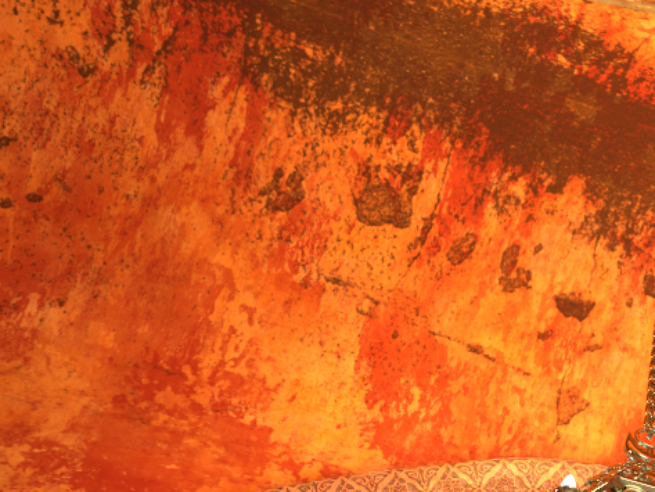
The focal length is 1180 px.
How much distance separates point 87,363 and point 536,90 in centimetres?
181

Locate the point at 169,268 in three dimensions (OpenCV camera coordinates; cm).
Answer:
(-55, 9, 466)

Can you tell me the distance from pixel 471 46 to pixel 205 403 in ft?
5.08

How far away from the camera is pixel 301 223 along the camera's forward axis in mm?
4635

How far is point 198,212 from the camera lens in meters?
4.68

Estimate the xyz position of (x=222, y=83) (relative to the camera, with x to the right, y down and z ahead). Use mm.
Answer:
(-351, -549, 4575)

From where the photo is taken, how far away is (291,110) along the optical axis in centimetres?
455

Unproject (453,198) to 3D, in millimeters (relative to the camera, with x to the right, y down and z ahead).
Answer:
(444, -181, 4522)

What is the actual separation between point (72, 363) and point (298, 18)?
1.41 meters

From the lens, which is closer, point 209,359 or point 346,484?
point 346,484

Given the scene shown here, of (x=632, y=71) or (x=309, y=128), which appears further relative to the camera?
(x=309, y=128)

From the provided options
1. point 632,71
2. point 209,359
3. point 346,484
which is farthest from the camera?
point 209,359

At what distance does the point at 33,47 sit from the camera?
4699 millimetres

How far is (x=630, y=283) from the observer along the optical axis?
14.6ft

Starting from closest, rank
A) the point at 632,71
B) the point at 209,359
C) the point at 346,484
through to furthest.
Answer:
the point at 632,71 < the point at 346,484 < the point at 209,359

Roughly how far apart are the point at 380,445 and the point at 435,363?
0.37 m

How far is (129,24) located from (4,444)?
1467 mm

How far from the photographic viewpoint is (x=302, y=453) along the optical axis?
4386 millimetres

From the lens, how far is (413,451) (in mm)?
4390

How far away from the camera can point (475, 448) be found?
4389mm

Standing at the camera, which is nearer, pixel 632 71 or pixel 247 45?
pixel 632 71

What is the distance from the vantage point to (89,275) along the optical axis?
15.3 feet

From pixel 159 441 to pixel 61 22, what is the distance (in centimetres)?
146
